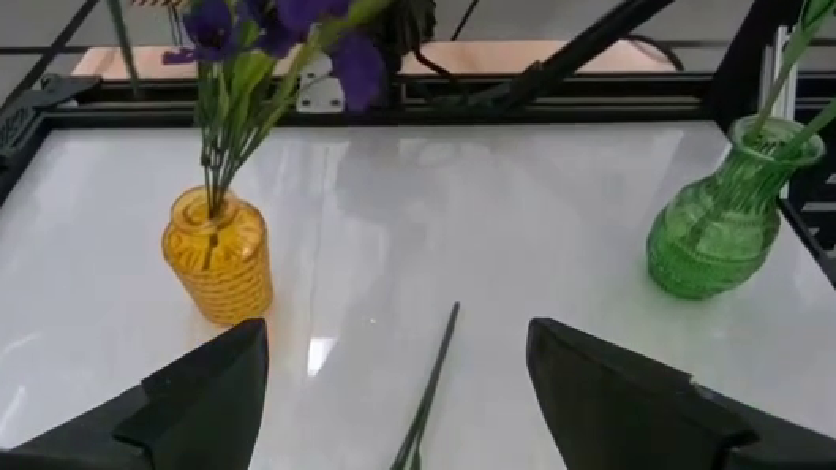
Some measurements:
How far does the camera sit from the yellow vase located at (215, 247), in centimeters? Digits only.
33.9

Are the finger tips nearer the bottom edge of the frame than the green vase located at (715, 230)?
yes

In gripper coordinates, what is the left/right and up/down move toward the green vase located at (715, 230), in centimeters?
right by 23.7, then down by 4.2

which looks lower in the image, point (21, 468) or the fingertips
point (21, 468)

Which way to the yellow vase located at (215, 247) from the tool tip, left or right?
left

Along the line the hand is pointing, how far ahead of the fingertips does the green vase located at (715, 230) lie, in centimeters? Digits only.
23.7

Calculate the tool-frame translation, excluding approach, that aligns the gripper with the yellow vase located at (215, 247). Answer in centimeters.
left by 10.1, then down by 5.1

